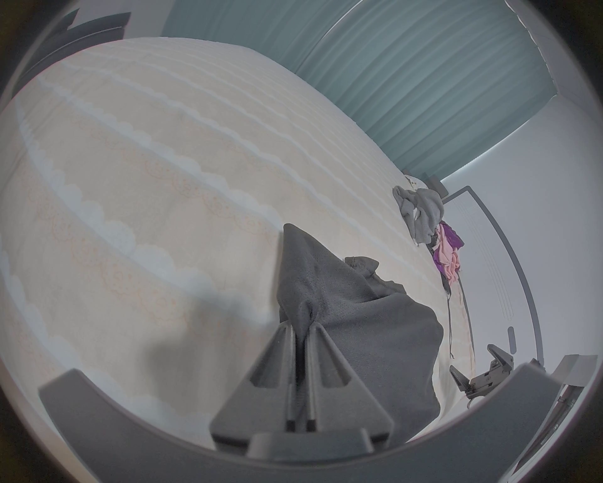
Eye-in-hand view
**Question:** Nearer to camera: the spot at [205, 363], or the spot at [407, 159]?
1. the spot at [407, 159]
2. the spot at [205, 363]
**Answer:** 2

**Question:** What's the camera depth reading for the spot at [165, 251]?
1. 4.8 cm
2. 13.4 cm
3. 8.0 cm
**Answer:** 3

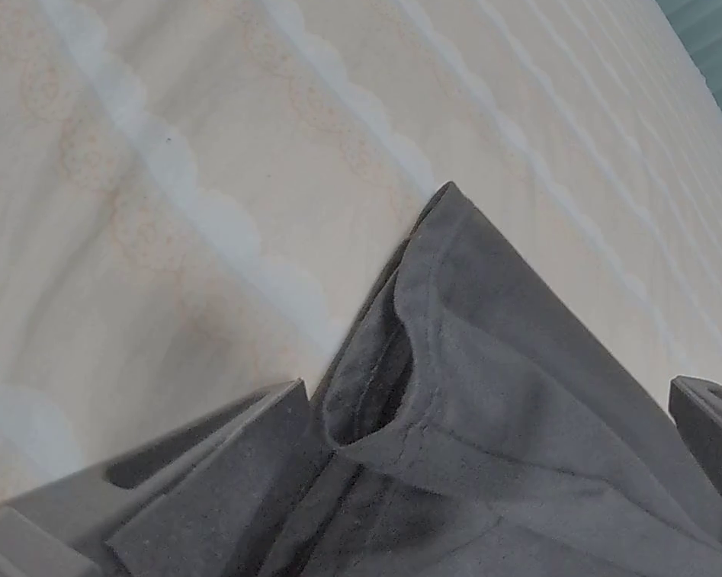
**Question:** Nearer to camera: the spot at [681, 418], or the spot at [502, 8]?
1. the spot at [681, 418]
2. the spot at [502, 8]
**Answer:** 1

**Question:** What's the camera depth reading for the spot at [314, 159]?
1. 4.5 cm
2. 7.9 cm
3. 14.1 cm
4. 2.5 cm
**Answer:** 3

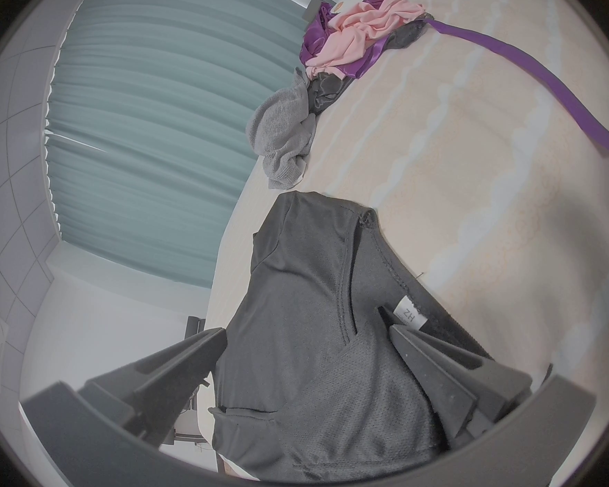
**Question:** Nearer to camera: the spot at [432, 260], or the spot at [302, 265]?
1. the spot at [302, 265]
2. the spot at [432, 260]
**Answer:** 2

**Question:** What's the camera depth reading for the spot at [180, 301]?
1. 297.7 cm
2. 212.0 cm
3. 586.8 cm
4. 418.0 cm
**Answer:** 2

